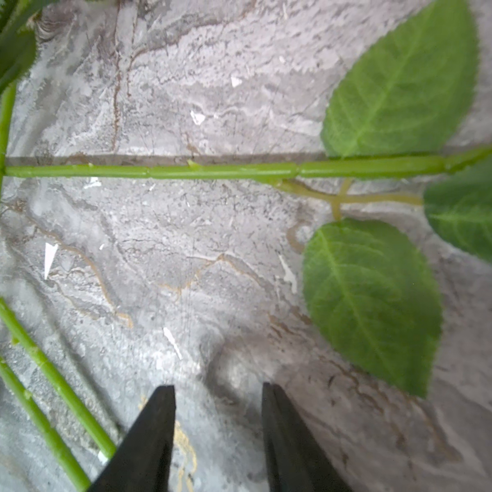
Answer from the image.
> lateral delta fingertips to the smooth stem at pixel (54, 441)
Left by 7.5 cm.
> How far forward along the gripper's axis does the smooth stem at pixel (54, 441) sit relative to the gripper's fingertips?
1.0 cm.
